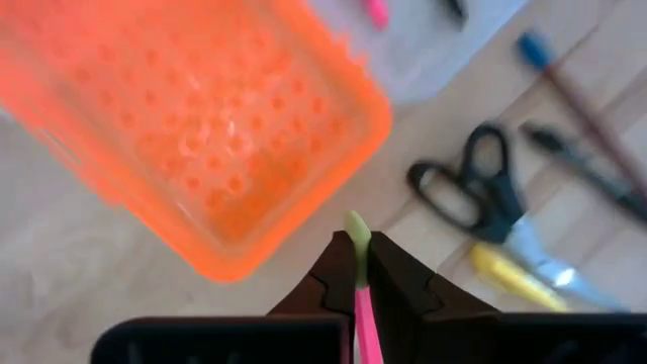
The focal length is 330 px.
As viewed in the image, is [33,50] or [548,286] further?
[548,286]

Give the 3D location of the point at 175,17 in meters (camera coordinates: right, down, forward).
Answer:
(-0.091, -0.102, 0.196)

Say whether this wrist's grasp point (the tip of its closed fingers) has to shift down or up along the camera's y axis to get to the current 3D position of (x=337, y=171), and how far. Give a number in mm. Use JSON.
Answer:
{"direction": "up", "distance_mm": 28}

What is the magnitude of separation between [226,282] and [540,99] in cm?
25.2

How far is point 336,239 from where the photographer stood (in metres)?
0.101

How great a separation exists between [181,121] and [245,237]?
81mm

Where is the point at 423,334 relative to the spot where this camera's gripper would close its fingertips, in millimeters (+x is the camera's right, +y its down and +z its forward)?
(7, 7, -52)

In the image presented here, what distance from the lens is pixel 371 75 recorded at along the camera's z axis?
21.4 centimetres

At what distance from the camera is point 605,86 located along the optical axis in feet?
0.785

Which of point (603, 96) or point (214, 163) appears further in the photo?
point (603, 96)

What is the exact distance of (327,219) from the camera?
218 mm

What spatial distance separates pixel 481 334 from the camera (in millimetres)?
40

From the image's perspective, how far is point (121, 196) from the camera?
184mm

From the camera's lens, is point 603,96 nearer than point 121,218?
No

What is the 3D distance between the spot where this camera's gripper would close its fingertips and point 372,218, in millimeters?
115

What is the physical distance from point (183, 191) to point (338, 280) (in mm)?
159

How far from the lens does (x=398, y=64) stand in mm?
216

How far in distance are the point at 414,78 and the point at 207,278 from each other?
0.188 metres

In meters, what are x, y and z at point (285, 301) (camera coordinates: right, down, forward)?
(-0.008, 0.022, 0.063)

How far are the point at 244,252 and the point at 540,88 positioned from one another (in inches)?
9.25

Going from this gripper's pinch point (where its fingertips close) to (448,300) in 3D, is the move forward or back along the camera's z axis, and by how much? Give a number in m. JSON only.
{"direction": "back", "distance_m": 0.047}

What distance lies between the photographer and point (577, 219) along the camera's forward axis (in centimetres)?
24.0

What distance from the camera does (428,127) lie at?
223 millimetres

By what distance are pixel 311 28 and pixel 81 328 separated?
237mm

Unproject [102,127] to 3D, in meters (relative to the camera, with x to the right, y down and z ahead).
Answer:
(-0.132, -0.034, 0.192)
